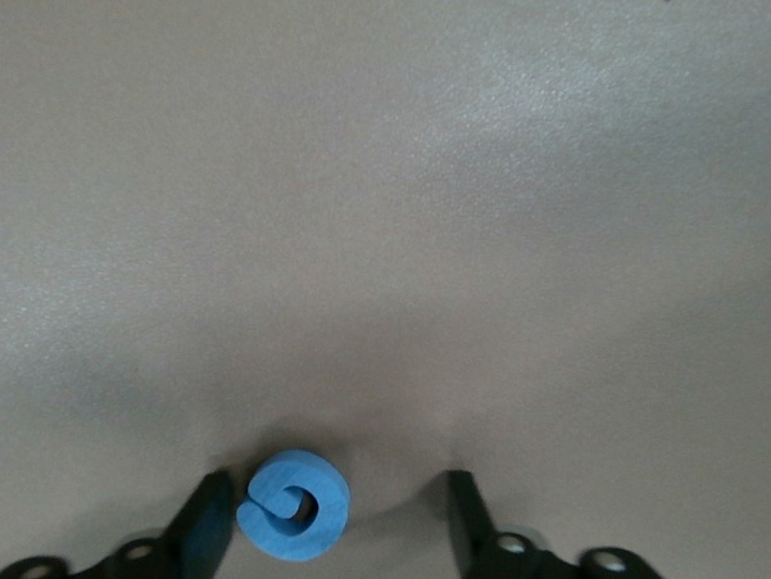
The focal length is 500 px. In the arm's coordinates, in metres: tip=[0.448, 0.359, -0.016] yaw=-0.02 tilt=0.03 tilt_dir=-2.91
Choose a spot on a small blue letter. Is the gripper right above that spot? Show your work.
Small blue letter: at (294, 505)
Spot straight below the gripper: (338, 491)
Gap right in the picture ~ -0.012 m
Gap up in the picture ~ 0.005 m, ignoring height (the point only appears below the landing spot because of the viewpoint)
Picture right, in the arm's axes = (cos(yaw), sin(yaw)) = (cos(-0.02), sin(-0.02)) = (1.000, -0.020)
Picture up, in the arm's axes = (-sin(yaw), cos(yaw)) = (0.020, 1.000)
Move = gap right * picture right + gap up * picture up = -0.012 * (1.000, -0.020) + 0.005 * (0.020, 1.000) = (-0.012, 0.005) m
Target = tip + move = (0.448, 0.359) + (-0.012, 0.005) = (0.436, 0.364) m
Distance to move = sqrt((-0.012)**2 + 0.005**2) = 0.013 m
Lined up (within 0.02 m)? 0.013 < 0.02, so yes
